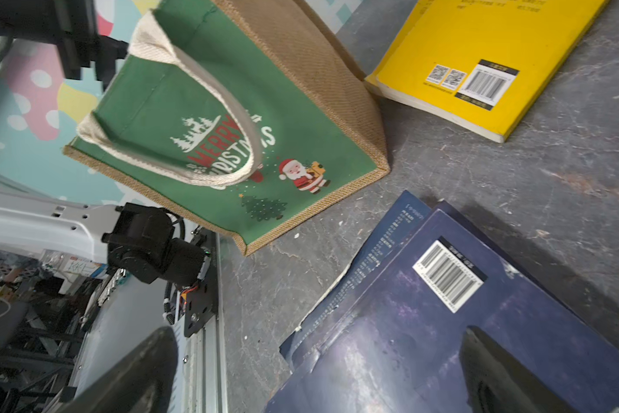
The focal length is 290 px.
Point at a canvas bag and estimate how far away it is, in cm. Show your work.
Location: (235, 54)
Edge pixels: (136, 31), (381, 176)
Size in the image = √((381 - 136)² + (176 - 31)²) = 285 px
Real size ≈ 25.0 cm
Distance from the camera = focal length · real size / size in the image = 290 · 25.0 / 285 = 25.4 cm
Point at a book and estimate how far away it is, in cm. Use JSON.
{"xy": [475, 57], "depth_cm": 26.3}
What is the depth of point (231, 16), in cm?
21.5
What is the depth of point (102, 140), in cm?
27.8
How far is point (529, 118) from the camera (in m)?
0.238
